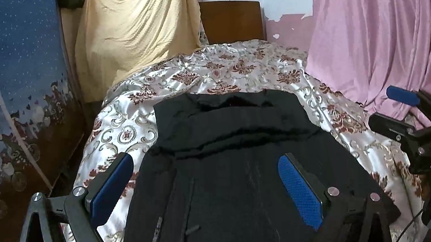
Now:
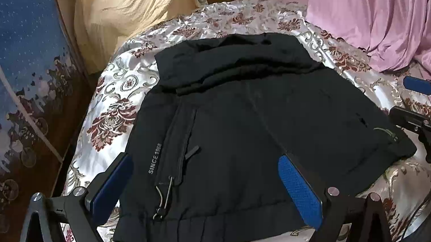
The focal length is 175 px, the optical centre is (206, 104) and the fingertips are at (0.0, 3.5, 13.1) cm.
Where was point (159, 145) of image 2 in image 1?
[160, 219]
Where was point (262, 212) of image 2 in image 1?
out of view
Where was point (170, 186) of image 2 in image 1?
out of view
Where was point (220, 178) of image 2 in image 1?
out of view
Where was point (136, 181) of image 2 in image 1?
out of view
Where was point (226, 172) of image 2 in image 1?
out of view
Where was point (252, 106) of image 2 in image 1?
[250, 181]
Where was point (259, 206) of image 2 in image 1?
out of view
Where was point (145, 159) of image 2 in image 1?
[147, 231]
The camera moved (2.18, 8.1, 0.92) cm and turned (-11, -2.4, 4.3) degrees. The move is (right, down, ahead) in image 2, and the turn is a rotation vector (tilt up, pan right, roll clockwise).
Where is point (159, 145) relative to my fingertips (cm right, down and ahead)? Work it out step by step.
Match in image 1: (160, 219)
Lens distortion: too large to triangulate
Estimated depth ~ 26.4 cm
Right of the camera ~ -7.4 cm
Down from the camera ~ 6.5 cm
From the fingertips = (right, down, depth) - fingertips = (-7.4, 6.5, 26.4) - (0.0, 3.5, 13.1) = (-7.4, 3.0, 13.3) cm
Between the fingers? no
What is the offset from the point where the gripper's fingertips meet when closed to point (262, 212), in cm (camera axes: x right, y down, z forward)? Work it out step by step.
Match in image 1: out of view, so can't triangulate
Estimated depth ~ 15.8 cm
Right of the camera ~ 6.2 cm
Down from the camera ~ 11.9 cm
From the fingertips = (right, down, depth) - fingertips = (6.2, 11.9, 15.8) - (0.0, 3.5, 13.1) = (6.2, 8.4, 2.7) cm
Between the fingers? no
